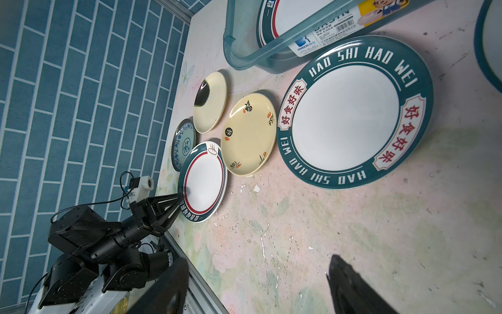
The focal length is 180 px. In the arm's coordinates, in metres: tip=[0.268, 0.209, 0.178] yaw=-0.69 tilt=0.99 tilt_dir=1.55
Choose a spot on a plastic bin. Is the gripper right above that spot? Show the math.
Plastic bin: pixel (272, 57)
Where the gripper would land: (350, 234)
Gap right in the image ≈ -0.056 m
Gap up in the image ≈ 0.228 m
Image right, in the arm's axes = (cos(yaw), sin(yaw)) = (cos(-0.69), sin(-0.69)) = (0.771, -0.637)
Image up, in the arm's axes = (-sin(yaw), cos(yaw)) = (0.637, 0.771)
Move = gap right × image right + gap up × image up = -0.056 × (0.771, -0.637) + 0.228 × (0.637, 0.771) = (0.102, 0.211) m
Target = tip + move = (0.268, 0.209) + (0.102, 0.211) = (0.370, 0.420) m
Distance to move = √(0.102² + 0.211²) = 0.234 m
Lined up (within 0.02 m)? 0.234 ≥ 0.02, so no
